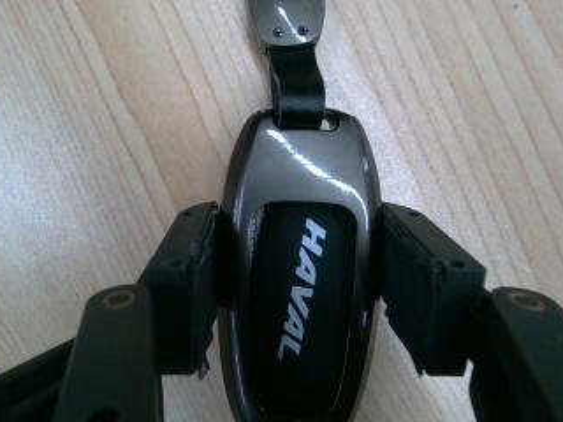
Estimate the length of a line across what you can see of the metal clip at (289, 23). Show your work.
Real span ~ 1.8 cm
Endpoints: (254, 23), (322, 23)
Span in pixels = 322 - 254 = 68 px
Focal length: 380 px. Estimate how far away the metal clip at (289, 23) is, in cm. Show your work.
Distance from the camera = focal length * real span / span in pixels = 380 * 1.8 / 68 = 10.1 cm
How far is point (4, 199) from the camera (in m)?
0.110
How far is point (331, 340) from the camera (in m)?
0.083
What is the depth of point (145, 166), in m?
0.110
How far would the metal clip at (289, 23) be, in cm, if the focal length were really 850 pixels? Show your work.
Distance from the camera = focal length * real span / span in pixels = 850 * 1.8 / 68 = 22.5 cm
